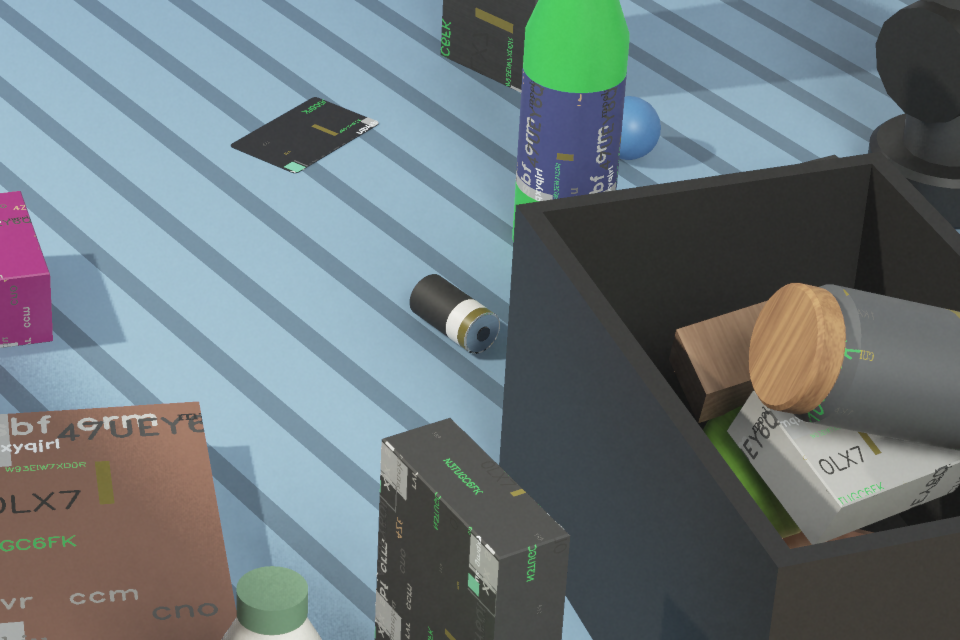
The z-distance from the camera to the block located at 715,362 is 4 feet.
In this image, the depth of the card located at 304,135 is roughly 6 feet.
Straight-line distance, the card located at 304,135 to the jar located at 860,362: 2 feet.
Seen from the camera, point 892,442 lies at a depth of 4 feet.
Measured point to point, the block located at 715,362 and the battery located at 454,313 are 1 foot apart.
The 3D distance between point 335,422 and point 892,442 comes to 1 foot.
The distance between the lens and the battery located at 454,313 is 5 feet.
